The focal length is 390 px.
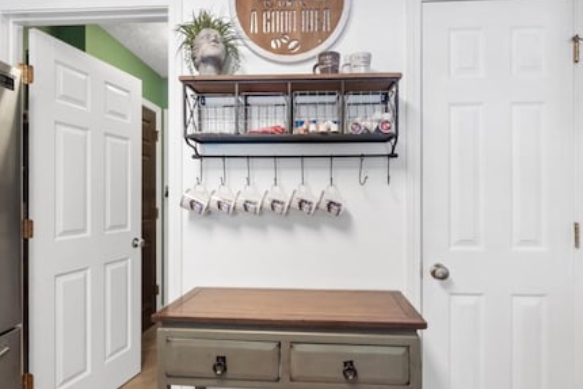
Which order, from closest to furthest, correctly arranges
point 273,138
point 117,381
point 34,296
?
point 273,138, point 34,296, point 117,381

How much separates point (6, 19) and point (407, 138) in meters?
1.94

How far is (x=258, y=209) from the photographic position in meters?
1.66

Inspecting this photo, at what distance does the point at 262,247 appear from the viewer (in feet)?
5.71

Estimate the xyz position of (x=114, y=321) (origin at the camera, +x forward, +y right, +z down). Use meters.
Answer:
(2.44, -1.10, 0.80)

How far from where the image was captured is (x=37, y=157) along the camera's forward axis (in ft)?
6.33

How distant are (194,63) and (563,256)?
5.75ft

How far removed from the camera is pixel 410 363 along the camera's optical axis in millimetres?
1197

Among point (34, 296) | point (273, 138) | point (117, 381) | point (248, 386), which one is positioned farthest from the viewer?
point (117, 381)

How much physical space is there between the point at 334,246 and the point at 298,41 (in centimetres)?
92

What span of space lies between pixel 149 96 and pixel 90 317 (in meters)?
2.15

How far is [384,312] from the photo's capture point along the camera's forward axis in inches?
52.8

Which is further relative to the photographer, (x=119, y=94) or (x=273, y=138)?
(x=119, y=94)

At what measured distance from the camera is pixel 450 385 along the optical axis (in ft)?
5.35

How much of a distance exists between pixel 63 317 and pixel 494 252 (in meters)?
2.13

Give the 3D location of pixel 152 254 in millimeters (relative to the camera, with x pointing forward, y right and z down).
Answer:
(3670, -1292, 562)

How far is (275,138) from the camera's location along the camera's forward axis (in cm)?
159

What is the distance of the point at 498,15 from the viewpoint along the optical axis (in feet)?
5.46

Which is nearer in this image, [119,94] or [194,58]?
[194,58]

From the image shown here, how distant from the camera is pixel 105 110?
2.38m

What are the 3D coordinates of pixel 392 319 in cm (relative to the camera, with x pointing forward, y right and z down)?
(126, 33, 41)

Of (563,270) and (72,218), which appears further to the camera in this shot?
(72,218)

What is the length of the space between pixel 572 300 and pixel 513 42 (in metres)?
1.12
